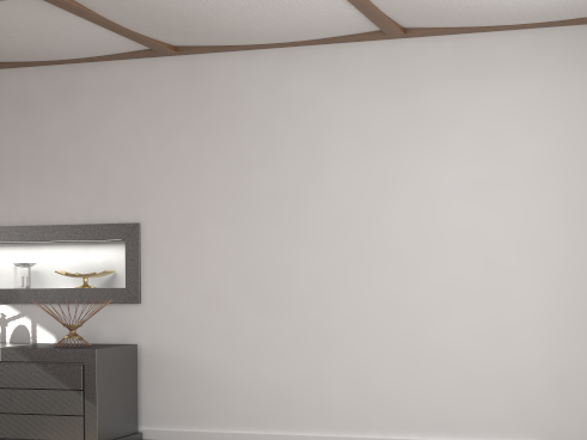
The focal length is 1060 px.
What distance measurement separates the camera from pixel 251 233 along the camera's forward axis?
6525mm

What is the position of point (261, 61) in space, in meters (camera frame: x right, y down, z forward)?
(-0.19, -0.96, 6.56)

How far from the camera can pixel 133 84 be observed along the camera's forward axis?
6850 millimetres

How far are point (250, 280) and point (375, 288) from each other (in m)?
0.80

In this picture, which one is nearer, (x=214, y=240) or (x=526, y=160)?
(x=526, y=160)

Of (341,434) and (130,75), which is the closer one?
(341,434)

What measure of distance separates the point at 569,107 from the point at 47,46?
2954mm

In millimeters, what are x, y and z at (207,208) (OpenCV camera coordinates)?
(-532, -67, 6634)

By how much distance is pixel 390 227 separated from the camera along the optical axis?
6232 millimetres

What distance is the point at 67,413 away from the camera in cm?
625

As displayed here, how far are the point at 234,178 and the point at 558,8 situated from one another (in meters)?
2.26

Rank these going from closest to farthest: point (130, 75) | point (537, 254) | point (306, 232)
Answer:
point (537, 254) < point (306, 232) < point (130, 75)

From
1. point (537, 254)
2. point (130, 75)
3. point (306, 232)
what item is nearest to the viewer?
point (537, 254)

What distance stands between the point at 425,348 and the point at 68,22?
2.66 m

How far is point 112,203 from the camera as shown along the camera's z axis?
6.86 m

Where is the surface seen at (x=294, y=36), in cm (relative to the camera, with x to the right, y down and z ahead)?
(1, -101, 596)

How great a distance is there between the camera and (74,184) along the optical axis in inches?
274

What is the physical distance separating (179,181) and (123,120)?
56 cm

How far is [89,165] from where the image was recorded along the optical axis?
693 cm

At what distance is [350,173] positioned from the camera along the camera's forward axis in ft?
20.8

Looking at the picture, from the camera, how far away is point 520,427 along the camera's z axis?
5907 mm

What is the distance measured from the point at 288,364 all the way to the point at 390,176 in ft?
4.22

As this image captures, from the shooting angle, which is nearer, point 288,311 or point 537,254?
point 537,254
